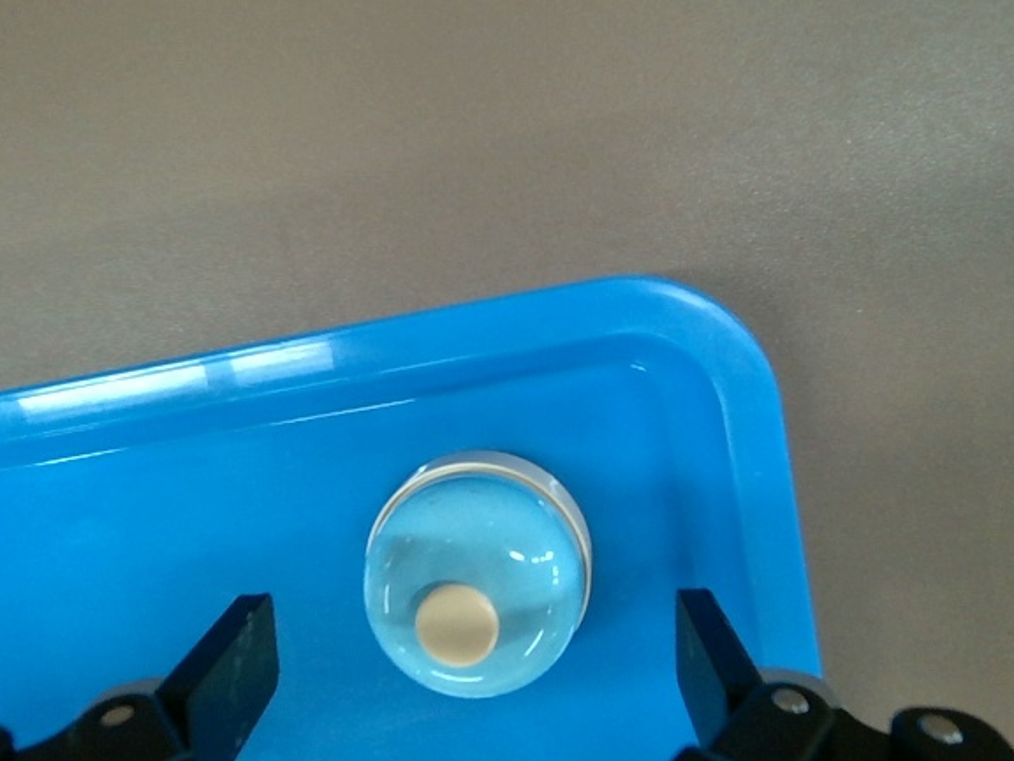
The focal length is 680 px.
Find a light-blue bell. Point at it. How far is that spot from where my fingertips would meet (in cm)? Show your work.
Where the fingertips would meet: at (475, 603), depth ≈ 16.4 cm
Light-blue bell: at (479, 573), depth ≈ 16.4 cm
Forward = object depth − fingertip depth = 16.4 − 16.4 = 0.0 cm
Right of the fingertips ≈ 0.1 cm
Down from the fingertips ≈ -0.7 cm
Distance = √(forward² + right² + down²) = √(0.0² + 0.1² + (-0.7)²) = 0.7 cm
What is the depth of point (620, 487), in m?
0.195
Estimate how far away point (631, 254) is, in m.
0.191
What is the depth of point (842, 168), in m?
0.182
